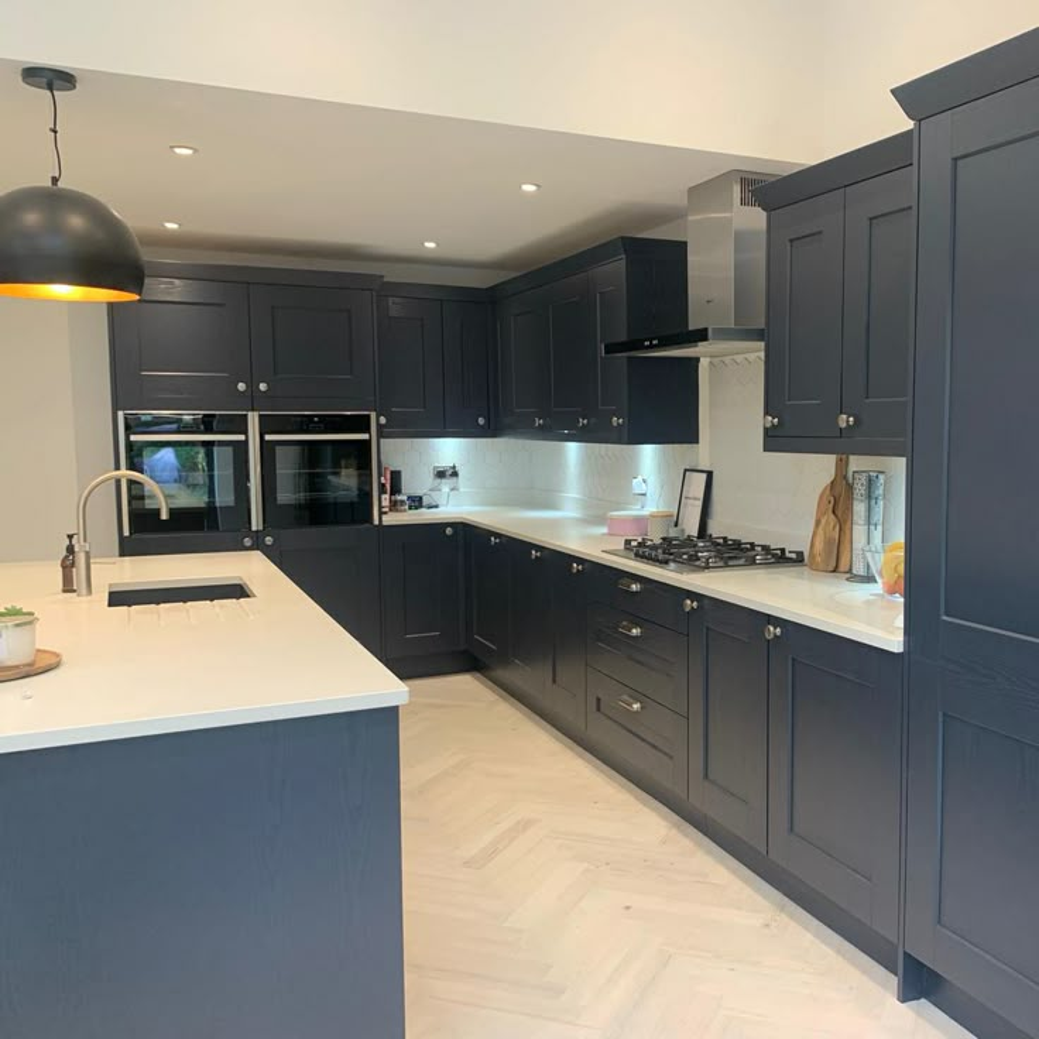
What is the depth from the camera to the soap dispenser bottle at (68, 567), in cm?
297.5
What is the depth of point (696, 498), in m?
4.172
